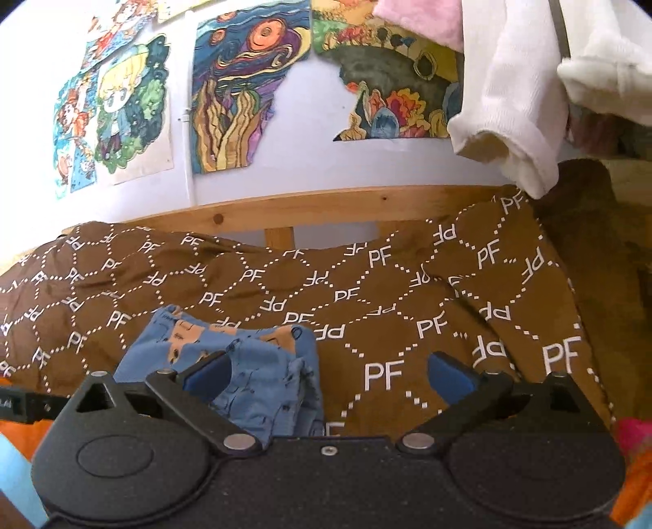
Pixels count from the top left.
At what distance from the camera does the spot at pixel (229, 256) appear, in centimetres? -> The range from the camera to the spot at pixel (229, 256) is 47.4 cm.
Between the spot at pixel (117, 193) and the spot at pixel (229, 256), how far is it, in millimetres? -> Going straight from the spot at pixel (229, 256) to the spot at pixel (117, 193) covers 408 mm.
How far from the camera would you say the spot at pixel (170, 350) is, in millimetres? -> The estimated depth of the spot at pixel (170, 350) from the camera is 268 mm.
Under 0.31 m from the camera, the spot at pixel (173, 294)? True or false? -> false
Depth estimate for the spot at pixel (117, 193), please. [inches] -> The camera is separated from the spot at pixel (117, 193) by 23.0 in.
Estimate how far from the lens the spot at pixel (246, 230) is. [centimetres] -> The estimated depth of the spot at pixel (246, 230) from the camera is 50.7 cm.
